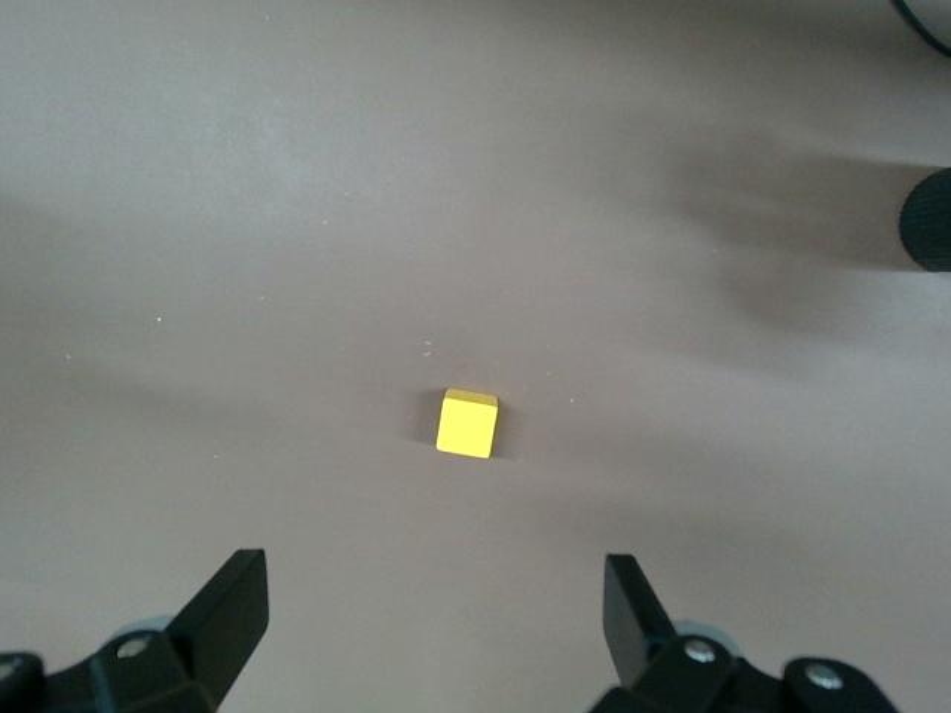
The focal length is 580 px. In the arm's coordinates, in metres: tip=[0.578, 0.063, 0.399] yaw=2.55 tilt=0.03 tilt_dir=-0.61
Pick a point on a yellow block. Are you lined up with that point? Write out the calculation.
Yellow block: at (467, 422)
Spot straight below the gripper: (477, 372)
Gap right in the picture ≈ -0.008 m
Gap up in the picture ≈ -0.039 m
Picture right, in the arm's axes = (cos(yaw), sin(yaw)) = (cos(2.55), sin(2.55)) = (-0.830, 0.558)
Picture up, in the arm's axes = (-sin(yaw), cos(yaw)) = (-0.558, -0.830)
Move = gap right × picture right + gap up × picture up = -0.008 × (-0.830, 0.558) + (-0.039) × (-0.558, -0.830) = (0.028, 0.028) m
Target = tip + move = (0.578, 0.063) + (0.028, 0.028) = (0.606, 0.091) m
Distance to move = √(0.028² + 0.028²) = 0.040 m
Lined up (within 0.02 m)? 0.040 ≥ 0.02, so no
